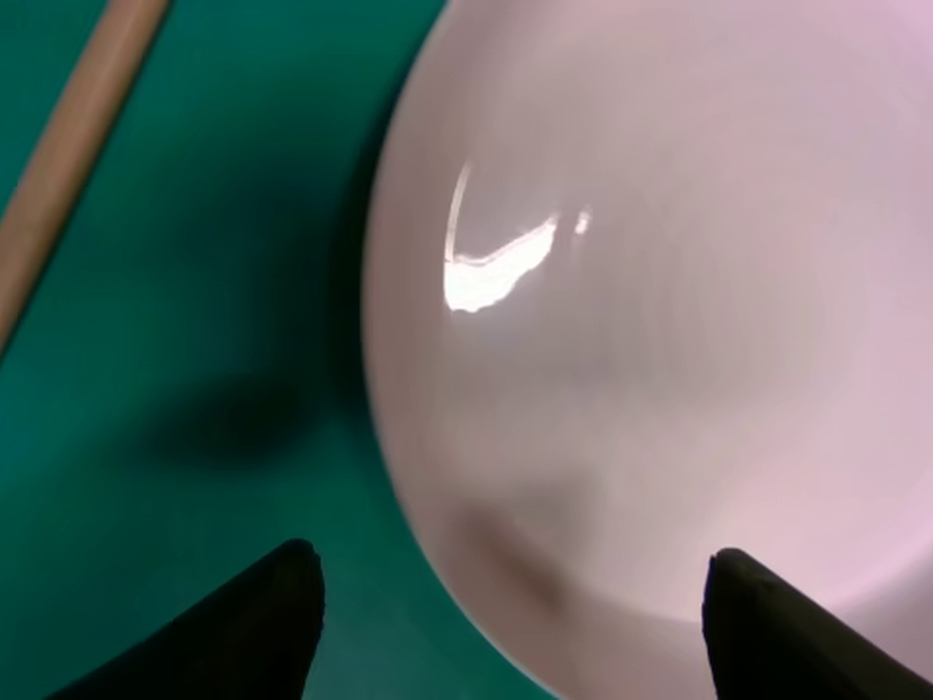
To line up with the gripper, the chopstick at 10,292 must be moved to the right in this image.
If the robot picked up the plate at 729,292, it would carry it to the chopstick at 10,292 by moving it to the left in the frame.
